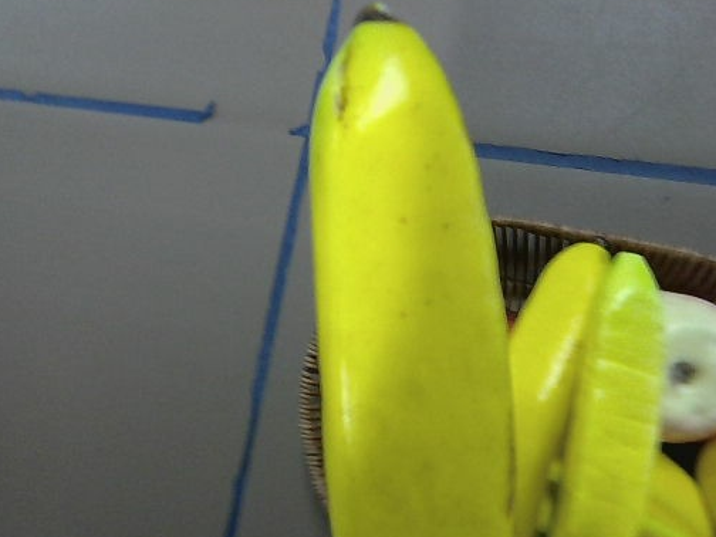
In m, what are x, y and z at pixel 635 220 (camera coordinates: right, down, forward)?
(0.174, -0.030, 0.412)

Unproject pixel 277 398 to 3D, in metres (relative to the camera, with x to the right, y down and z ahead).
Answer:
(-0.056, 0.091, 0.463)

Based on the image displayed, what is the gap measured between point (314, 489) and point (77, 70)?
15.37 inches

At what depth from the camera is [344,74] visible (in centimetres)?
13.5

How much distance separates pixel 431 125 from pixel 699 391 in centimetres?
25.9

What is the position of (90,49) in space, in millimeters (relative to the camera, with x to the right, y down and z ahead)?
(-224, -184, 547)

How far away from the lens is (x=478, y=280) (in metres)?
0.124

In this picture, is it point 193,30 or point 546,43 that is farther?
point 193,30

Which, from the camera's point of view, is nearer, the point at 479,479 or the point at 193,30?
the point at 479,479

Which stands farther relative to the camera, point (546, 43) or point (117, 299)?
point (117, 299)

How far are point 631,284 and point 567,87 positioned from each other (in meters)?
0.178

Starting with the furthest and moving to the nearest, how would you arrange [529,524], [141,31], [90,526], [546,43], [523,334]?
[141,31] > [90,526] > [546,43] > [523,334] > [529,524]

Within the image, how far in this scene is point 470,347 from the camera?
121mm

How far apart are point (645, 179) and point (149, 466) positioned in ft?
1.301

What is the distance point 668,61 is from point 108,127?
417 millimetres

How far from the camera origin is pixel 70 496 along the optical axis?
0.500m

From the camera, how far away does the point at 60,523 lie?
49.9 cm

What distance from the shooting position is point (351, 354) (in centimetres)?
12.2

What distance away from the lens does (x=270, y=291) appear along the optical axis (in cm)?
47.4

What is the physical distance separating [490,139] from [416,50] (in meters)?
0.320

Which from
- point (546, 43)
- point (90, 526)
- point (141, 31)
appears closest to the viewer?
point (546, 43)

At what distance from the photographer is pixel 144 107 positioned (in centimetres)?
52.5

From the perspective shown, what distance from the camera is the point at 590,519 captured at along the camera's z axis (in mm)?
293
